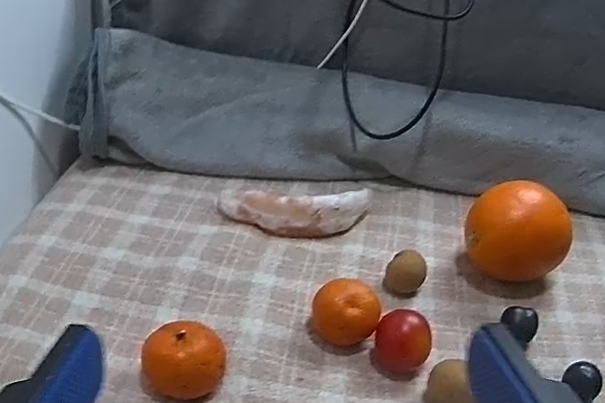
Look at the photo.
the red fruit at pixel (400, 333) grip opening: 2.9 cm
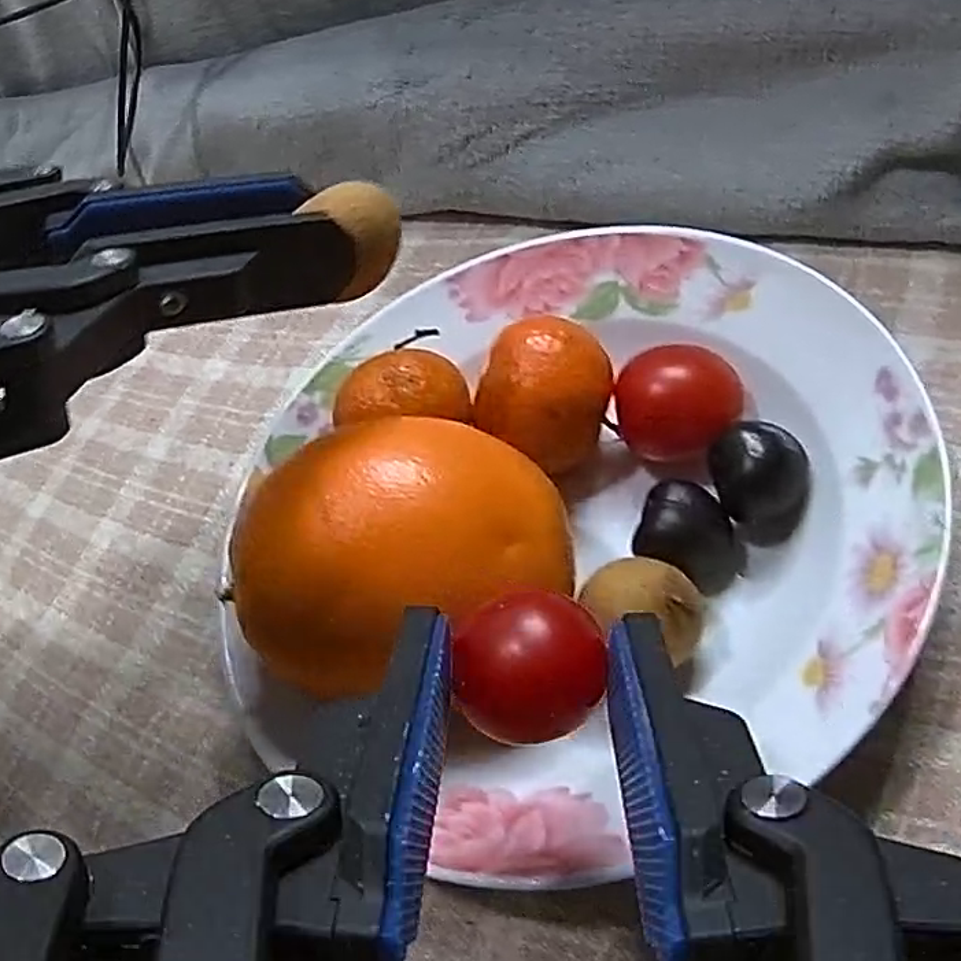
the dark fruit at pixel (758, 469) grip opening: 2.3 cm
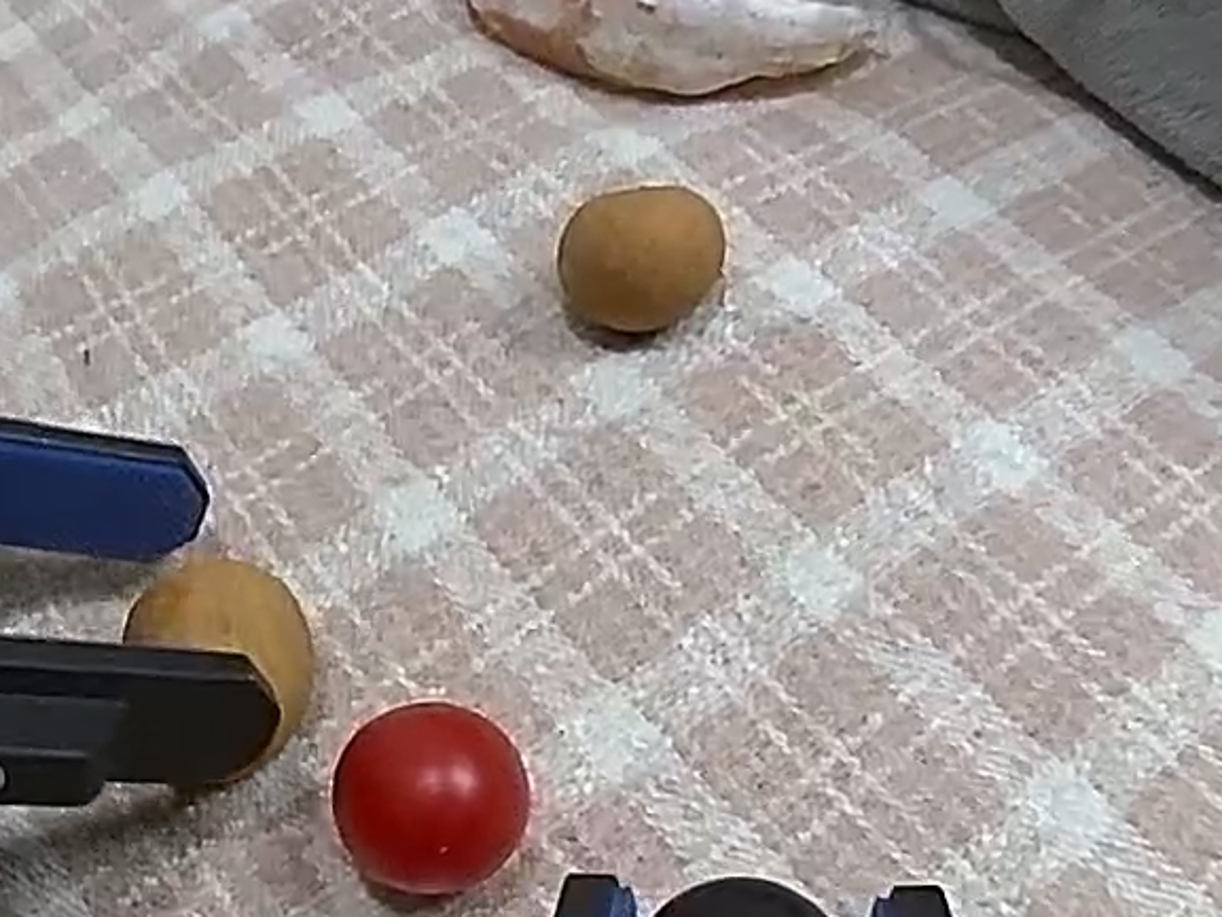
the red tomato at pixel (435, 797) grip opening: 2.5 cm
